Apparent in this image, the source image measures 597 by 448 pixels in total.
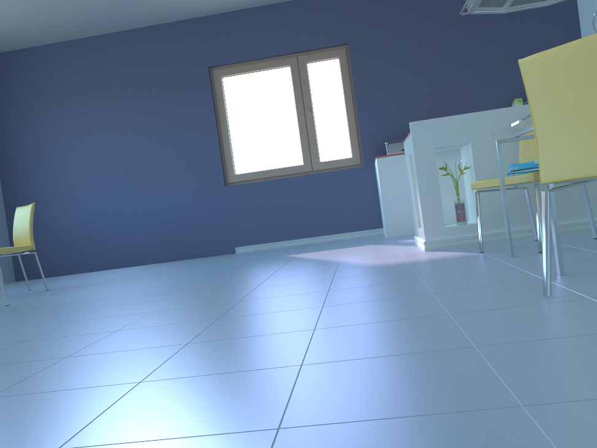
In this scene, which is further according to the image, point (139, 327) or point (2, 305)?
point (2, 305)

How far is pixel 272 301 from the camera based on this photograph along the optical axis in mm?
2211

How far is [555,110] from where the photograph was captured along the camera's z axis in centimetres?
152

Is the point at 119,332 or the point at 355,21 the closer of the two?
the point at 119,332

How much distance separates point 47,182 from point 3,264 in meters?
0.99

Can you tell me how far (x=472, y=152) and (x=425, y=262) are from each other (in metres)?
0.90

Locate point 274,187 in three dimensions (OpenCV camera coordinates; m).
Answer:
(-0.25, -0.38, 5.67)

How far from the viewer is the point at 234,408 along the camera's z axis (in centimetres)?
102

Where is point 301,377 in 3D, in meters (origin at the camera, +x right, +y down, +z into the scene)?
(0.01, 0.33, 1.15)

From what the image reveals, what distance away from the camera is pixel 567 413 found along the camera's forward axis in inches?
31.5

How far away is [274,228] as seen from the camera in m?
5.68

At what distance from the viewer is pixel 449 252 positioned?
10.2 ft

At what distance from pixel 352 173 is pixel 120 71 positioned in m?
2.69

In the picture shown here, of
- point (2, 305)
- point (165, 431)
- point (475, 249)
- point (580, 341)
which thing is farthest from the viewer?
point (2, 305)

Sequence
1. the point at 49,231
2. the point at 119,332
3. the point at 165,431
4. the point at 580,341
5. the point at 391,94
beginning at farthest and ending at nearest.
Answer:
1. the point at 49,231
2. the point at 391,94
3. the point at 119,332
4. the point at 580,341
5. the point at 165,431

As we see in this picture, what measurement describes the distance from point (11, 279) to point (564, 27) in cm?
630

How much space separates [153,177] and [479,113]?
3656 mm

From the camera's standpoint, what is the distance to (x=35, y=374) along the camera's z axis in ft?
4.97

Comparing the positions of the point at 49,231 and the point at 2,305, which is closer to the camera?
the point at 2,305

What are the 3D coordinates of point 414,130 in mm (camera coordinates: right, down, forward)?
(710, -572, 3331)

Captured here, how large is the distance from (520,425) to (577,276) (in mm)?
1243

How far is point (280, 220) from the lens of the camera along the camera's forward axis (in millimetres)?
5669

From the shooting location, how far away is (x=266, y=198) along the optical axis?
5.68m
